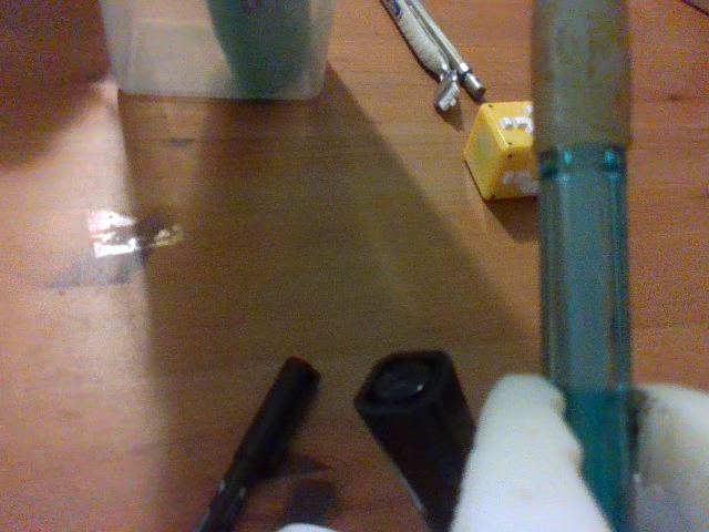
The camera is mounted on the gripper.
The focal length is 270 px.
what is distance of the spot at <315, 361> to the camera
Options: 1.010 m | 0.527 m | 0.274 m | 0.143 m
0.143 m
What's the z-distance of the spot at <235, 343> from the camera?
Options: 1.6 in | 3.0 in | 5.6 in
5.6 in
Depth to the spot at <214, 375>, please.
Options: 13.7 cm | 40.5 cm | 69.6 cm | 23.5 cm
13.7 cm
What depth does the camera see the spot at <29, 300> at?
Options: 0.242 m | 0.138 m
0.138 m
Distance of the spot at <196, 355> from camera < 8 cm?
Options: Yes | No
No
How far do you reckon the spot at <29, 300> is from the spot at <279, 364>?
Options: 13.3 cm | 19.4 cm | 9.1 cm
13.3 cm
